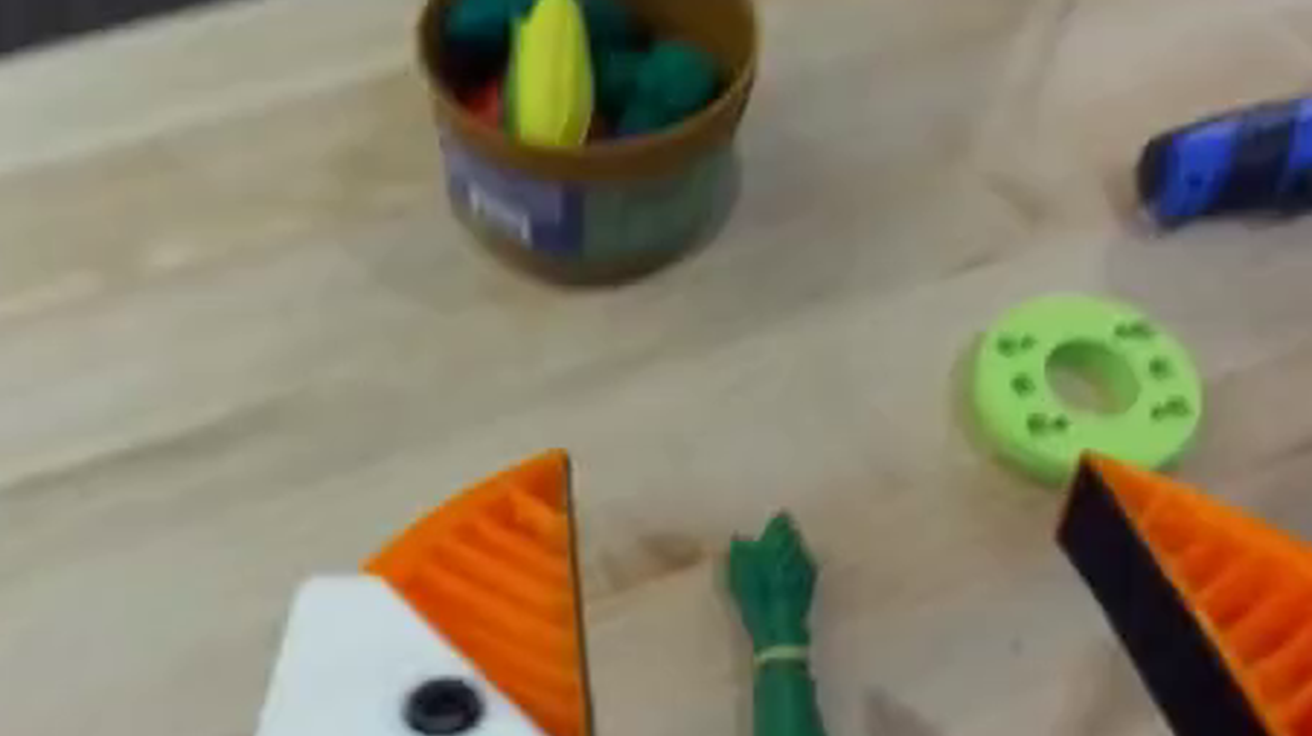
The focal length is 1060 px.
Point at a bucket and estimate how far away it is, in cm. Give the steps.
Position in the image: (594, 213)
Edges: (434, 107), (743, 107)
Size in the image = 743 - 434 = 309 px
Physical size ≈ 12.2 cm
Distance = focal length · physical size / size in the image = 1060 · 12.2 / 309 = 41.9 cm
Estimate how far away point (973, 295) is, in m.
0.481
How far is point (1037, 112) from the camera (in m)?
0.537
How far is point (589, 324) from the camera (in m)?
0.480
